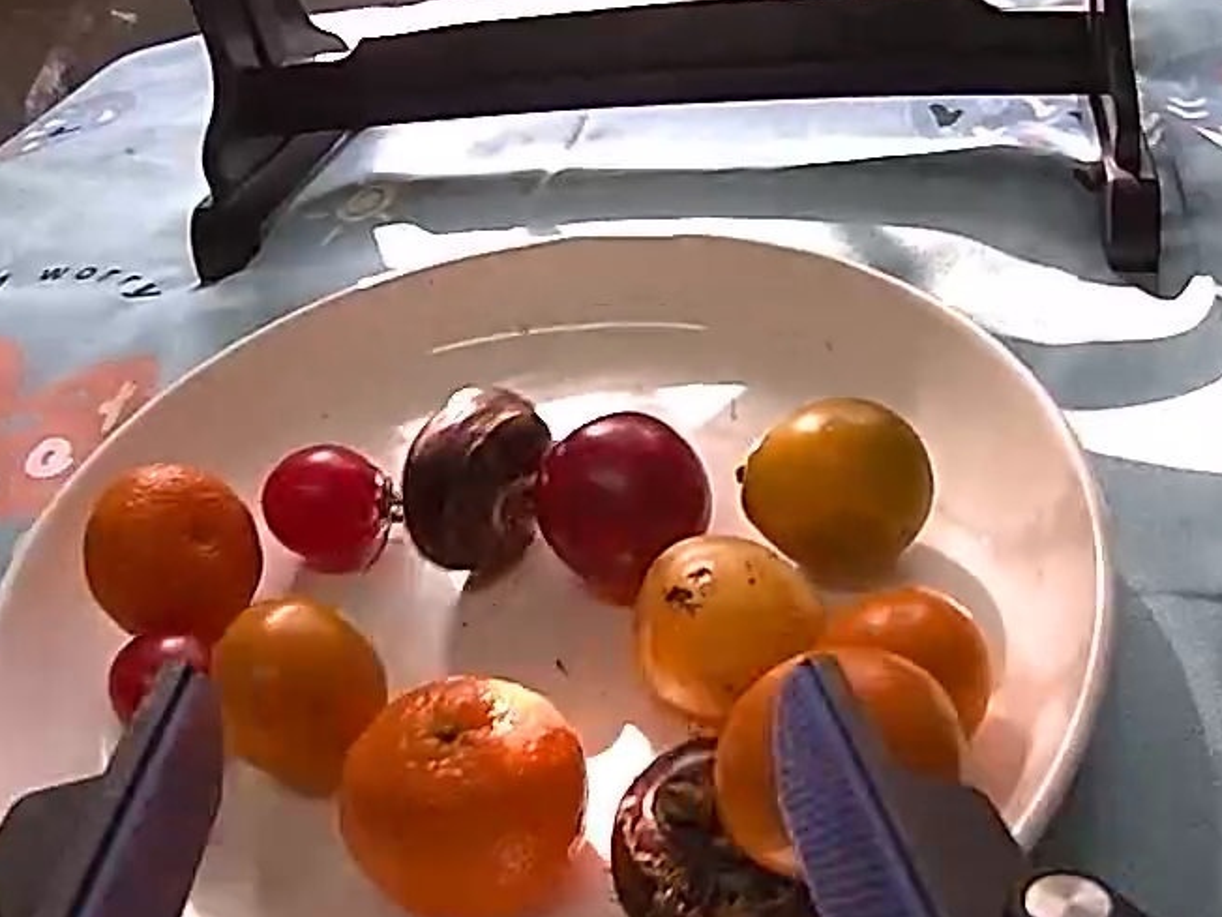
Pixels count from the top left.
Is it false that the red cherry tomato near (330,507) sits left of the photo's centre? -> no
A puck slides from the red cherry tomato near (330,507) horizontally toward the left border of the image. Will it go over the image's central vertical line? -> no
